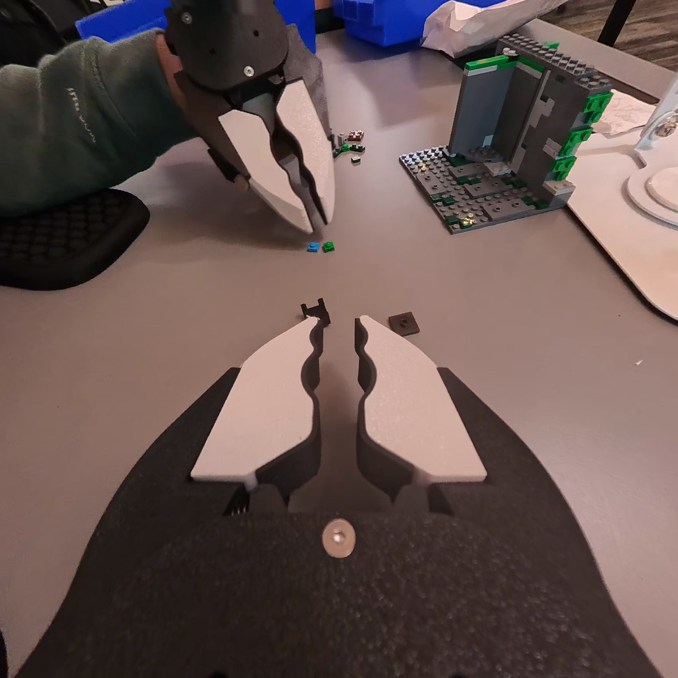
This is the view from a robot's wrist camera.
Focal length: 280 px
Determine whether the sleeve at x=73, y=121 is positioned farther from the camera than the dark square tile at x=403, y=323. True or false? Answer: True.
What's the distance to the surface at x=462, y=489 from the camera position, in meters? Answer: ~0.061 meters.
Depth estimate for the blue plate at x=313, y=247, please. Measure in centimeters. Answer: ~23.6 centimeters.
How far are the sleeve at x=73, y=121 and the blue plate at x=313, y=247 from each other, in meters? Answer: ~0.223 meters.
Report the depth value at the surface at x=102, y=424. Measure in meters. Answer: ~0.174 meters.
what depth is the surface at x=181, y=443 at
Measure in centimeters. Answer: ~7.0 centimeters.
